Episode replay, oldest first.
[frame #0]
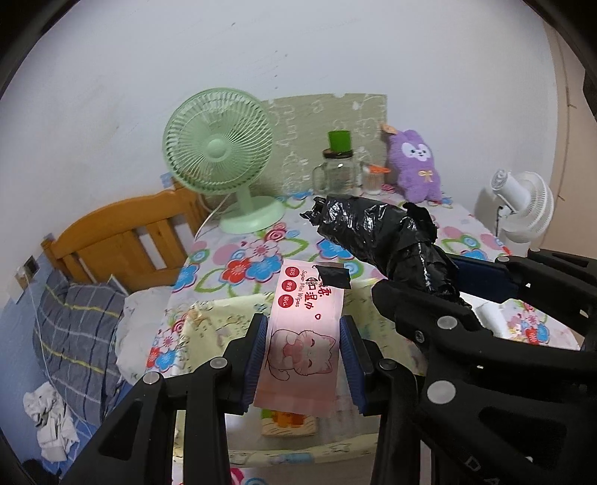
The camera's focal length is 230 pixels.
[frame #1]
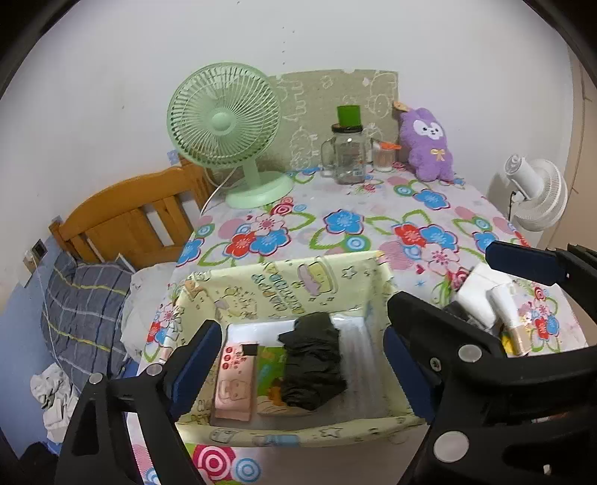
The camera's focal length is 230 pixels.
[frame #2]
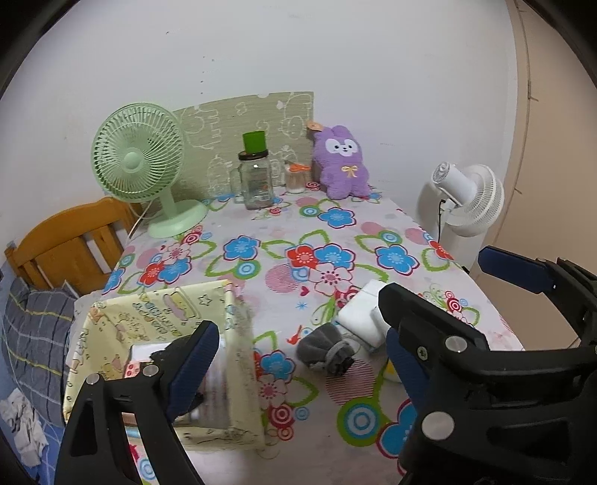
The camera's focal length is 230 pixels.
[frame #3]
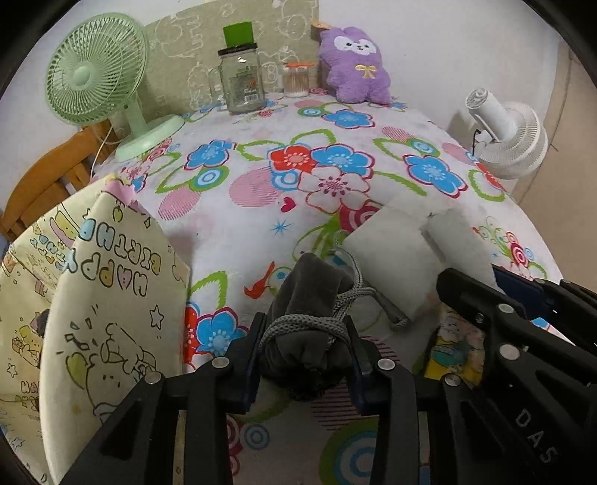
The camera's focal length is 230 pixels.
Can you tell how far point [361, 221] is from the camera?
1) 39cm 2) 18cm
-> 2
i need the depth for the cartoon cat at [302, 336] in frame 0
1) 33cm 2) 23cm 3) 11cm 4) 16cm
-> 3
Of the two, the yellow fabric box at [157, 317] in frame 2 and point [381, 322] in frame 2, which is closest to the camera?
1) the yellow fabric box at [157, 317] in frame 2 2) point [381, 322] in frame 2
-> 1
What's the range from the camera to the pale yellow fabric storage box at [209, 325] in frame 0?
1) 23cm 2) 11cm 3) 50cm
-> 1
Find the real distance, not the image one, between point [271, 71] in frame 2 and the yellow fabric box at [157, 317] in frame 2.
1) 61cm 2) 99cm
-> 1
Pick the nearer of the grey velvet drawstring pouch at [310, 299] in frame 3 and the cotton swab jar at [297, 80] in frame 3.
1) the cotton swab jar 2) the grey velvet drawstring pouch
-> 2
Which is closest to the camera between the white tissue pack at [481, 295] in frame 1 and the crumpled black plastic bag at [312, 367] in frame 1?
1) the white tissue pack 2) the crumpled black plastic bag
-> 2
